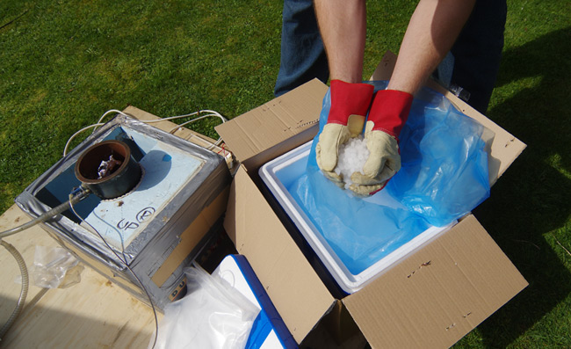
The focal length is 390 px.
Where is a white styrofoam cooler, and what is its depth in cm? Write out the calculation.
Location: (312, 234)
Edges: (261, 167), (391, 265)
Apparent size = √((391 − 261)² + (265 − 167)²) = 163 px
True size ≈ 38.5 cm
Depth = focal length × true size ÷ apparent size = 390 × 38.5 ÷ 163 = 92.1 cm
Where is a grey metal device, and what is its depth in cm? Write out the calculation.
Location: (137, 208)
Edges: (30, 215), (227, 191)
Apparent size = √((227 − 30)² + (215 − 191)²) = 198 px
True size ≈ 48.4 cm
Depth = focal length × true size ÷ apparent size = 390 × 48.4 ÷ 198 = 95.3 cm
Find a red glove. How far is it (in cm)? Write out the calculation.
Location: (342, 123)
Edges: (324, 174), (356, 83)
Apparent size = √((356 − 324)² + (174 − 83)²) = 96 px
True size ≈ 21.3 cm
Depth = focal length × true size ÷ apparent size = 390 × 21.3 ÷ 96 = 86.5 cm
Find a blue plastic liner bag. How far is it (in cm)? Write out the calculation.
Location: (408, 193)
Edges: (322, 236), (482, 130)
Apparent size = √((482 − 322)² + (236 − 130)²) = 192 px
True size ≈ 43.9 cm
Depth = focal length × true size ÷ apparent size = 390 × 43.9 ÷ 192 = 89.2 cm
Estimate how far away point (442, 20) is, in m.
0.835
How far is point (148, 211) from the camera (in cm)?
92.1
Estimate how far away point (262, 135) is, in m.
1.033
